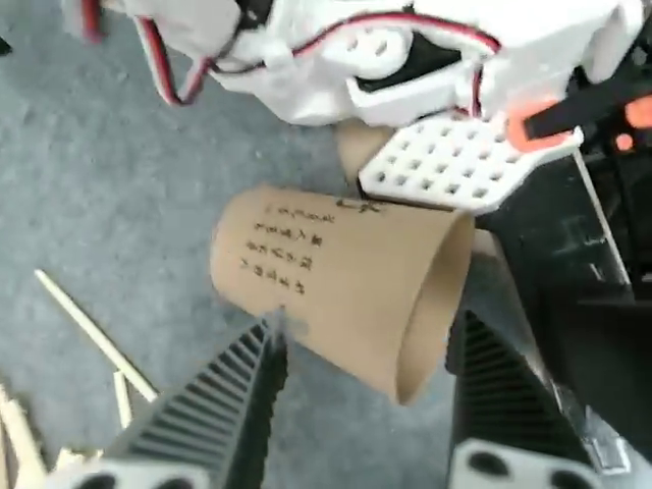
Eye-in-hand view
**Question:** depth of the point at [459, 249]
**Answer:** 17.6 cm

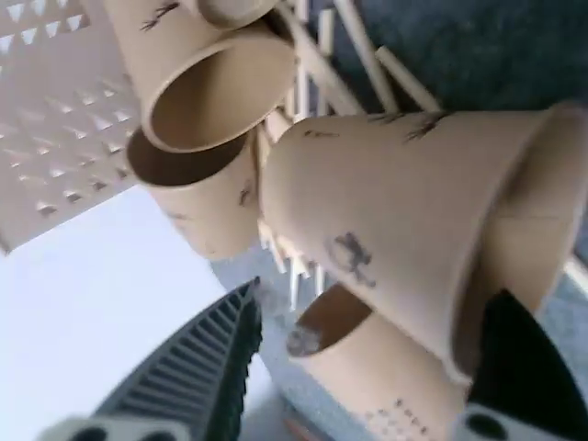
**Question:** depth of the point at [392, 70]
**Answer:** 16.5 cm

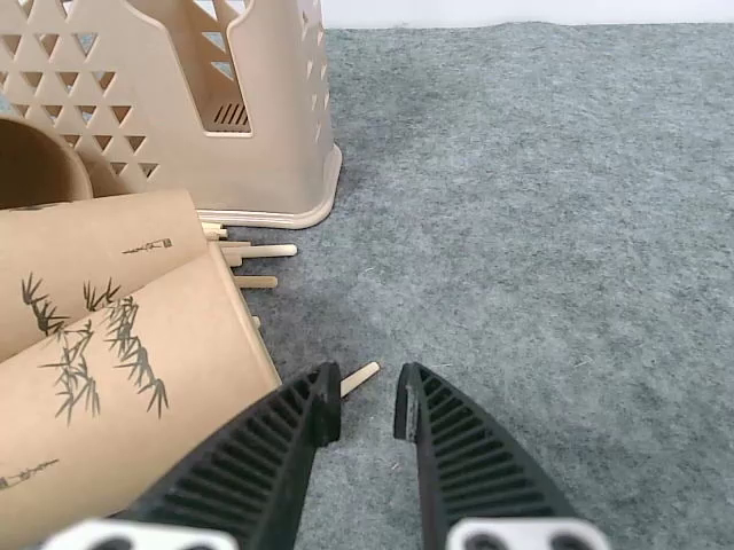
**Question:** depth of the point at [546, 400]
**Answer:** 20.3 cm

